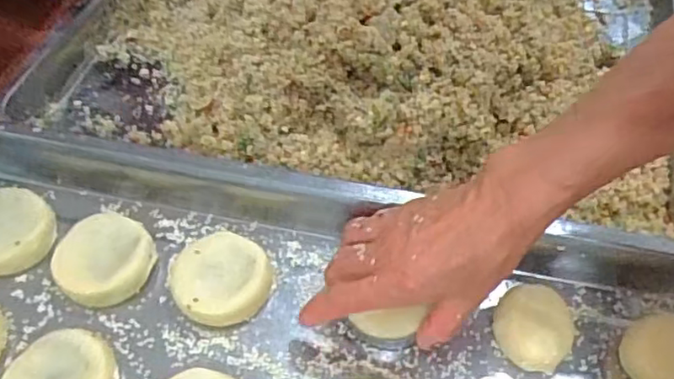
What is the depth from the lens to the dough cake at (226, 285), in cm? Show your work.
Edges: (167, 279), (273, 279)
Real size parallel to the image plane ≈ 7.1 cm
Size in the image = 273 − 167 = 106 px
Focal length ≈ 620 px
Distance from the camera = focal length × real size / size in the image = 620 × 7.1 / 106 = 41.5 cm
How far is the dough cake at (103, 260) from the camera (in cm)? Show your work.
Edges: (50, 260), (156, 260)
Real size parallel to the image plane ≈ 7.0 cm
Size in the image = 156 − 50 = 106 px
Distance from the camera = focal length × real size / size in the image = 620 × 7.0 / 106 = 40.9 cm
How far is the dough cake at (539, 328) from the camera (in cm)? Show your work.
Edges: (533, 284), (533, 372)
Real size parallel to the image plane ≈ 5.7 cm
Size in the image = 372 − 284 = 88 px
Distance from the camera = focal length × real size / size in the image = 620 × 5.7 / 88 = 40.2 cm
